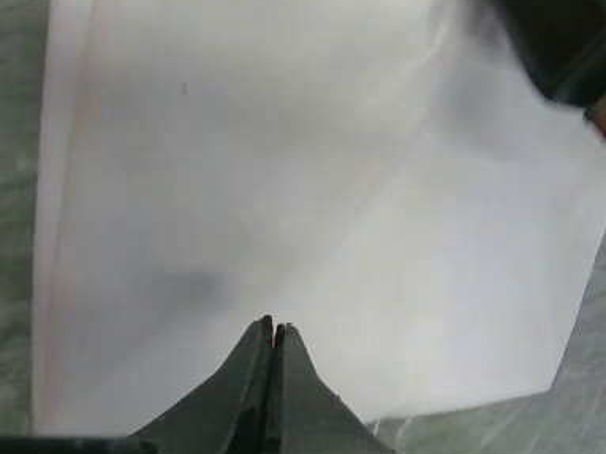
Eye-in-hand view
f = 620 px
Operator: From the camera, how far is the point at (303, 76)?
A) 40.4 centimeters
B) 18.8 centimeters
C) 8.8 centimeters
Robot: B
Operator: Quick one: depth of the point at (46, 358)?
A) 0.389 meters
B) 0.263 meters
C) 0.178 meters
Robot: C
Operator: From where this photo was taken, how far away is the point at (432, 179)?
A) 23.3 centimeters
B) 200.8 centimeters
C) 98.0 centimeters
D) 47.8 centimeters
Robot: A
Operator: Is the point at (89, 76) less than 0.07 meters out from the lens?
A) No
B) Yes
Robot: A
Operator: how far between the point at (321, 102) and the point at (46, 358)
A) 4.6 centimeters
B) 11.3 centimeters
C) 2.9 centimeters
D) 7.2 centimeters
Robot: B
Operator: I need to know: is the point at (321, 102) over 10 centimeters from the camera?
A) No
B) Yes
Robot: B
